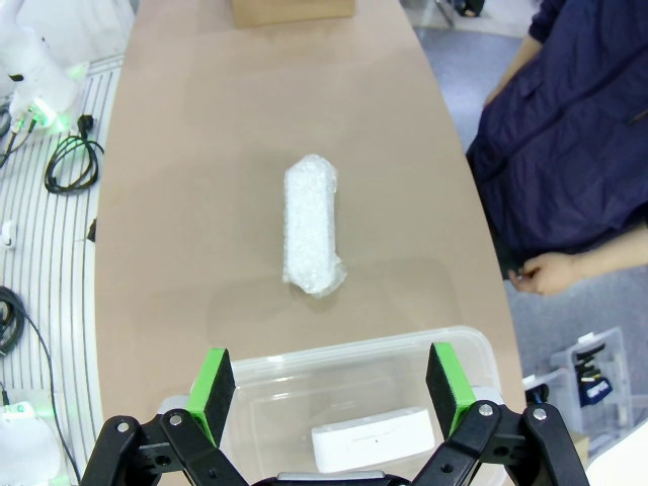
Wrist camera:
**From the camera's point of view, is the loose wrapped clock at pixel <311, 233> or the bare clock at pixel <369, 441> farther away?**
Out of the bare clock at pixel <369, 441> and the loose wrapped clock at pixel <311, 233>, the one further from the camera is the loose wrapped clock.

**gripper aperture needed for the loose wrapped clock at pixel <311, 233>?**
The span of the loose wrapped clock at pixel <311, 233> from edge to edge is 6.0 cm.

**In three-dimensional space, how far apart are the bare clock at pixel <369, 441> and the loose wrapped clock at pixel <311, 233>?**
The 3D distance between the bare clock at pixel <369, 441> and the loose wrapped clock at pixel <311, 233> comes to 24.3 cm.

